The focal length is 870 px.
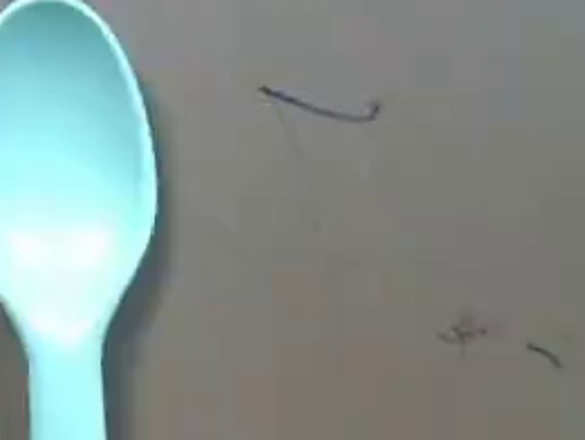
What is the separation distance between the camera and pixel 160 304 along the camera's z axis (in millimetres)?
150

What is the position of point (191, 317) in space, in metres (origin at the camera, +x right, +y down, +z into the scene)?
(-0.018, 0.017, 0.151)

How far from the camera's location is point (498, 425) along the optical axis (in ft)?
0.523

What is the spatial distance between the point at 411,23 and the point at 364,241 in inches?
1.48

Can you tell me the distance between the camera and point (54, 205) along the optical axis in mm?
143

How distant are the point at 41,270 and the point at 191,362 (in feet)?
0.102

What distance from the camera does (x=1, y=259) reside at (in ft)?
0.458

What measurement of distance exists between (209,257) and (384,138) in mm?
36

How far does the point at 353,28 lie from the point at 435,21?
0.046 feet

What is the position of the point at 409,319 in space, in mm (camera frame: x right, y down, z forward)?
(20, 18, 156)

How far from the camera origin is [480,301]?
15.8 cm

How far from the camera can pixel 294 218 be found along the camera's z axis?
0.153 metres

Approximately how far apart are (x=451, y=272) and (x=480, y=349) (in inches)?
0.57

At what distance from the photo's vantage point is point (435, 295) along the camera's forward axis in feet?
0.515

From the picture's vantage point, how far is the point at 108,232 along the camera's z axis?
0.144 meters

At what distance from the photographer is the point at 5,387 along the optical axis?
0.479 feet

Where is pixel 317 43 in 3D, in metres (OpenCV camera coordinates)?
(0.004, -0.030, 0.152)

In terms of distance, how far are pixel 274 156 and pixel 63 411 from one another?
0.056 metres
